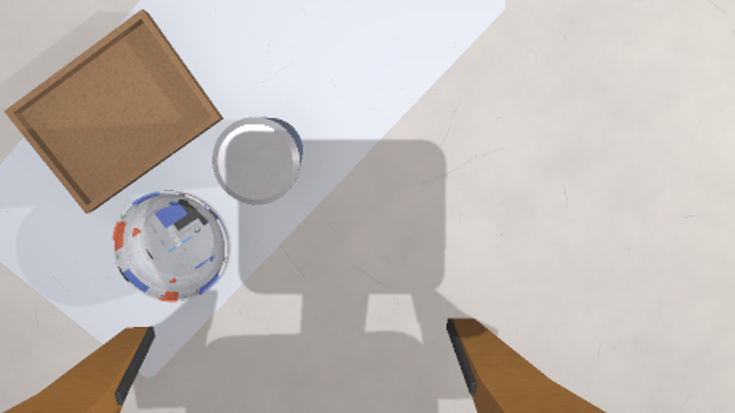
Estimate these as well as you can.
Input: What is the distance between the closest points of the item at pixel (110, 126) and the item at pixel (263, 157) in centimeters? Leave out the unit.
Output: 2
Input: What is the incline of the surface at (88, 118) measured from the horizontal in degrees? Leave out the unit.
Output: 0
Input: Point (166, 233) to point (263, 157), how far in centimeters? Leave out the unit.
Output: 17
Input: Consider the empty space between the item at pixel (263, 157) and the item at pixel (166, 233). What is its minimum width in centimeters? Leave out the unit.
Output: 4
